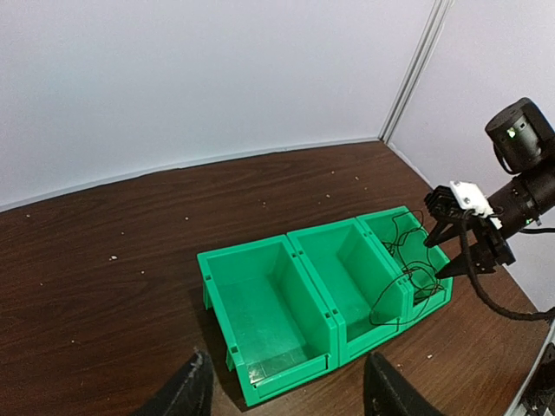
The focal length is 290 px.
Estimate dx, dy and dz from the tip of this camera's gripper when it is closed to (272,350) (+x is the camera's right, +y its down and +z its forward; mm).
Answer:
(-16, 119, 256)

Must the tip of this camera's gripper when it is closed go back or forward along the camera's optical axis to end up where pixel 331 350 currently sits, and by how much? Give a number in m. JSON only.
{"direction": "forward", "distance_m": 0.218}

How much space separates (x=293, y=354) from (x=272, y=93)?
1.612 ft

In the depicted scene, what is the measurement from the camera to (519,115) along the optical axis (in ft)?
0.731

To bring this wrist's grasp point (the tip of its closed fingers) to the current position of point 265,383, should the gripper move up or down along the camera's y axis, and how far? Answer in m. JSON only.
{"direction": "down", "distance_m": 0.127}

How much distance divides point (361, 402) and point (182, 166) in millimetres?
518

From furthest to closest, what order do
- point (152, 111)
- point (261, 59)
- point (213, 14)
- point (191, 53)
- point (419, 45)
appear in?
1. point (419, 45)
2. point (261, 59)
3. point (152, 111)
4. point (191, 53)
5. point (213, 14)

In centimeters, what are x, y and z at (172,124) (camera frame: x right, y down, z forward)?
(-21.4, -17.5, 50.9)

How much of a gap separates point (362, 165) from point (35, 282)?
716 millimetres

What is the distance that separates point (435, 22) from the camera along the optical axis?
23.01 inches

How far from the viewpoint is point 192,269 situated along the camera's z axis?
1.340 ft

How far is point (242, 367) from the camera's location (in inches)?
10.30

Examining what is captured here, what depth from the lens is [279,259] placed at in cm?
38.9

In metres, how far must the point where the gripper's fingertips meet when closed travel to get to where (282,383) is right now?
0.237

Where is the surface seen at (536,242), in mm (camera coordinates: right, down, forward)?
(597, 61, 513)

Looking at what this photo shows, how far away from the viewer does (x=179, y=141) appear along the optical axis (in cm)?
54.4

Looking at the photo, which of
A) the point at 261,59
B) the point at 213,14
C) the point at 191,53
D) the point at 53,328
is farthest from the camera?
the point at 261,59

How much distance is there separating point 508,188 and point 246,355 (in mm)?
379

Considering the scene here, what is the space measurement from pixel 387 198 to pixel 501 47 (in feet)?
1.579

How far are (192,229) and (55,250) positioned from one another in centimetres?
23.5

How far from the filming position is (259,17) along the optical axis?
43.6 cm

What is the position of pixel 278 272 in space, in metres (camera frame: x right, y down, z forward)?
(-0.008, 0.078, 0.400)

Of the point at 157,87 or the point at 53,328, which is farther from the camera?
the point at 157,87

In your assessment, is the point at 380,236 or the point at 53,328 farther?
the point at 380,236

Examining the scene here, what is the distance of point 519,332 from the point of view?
43.4 centimetres

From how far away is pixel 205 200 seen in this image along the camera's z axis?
1.670ft
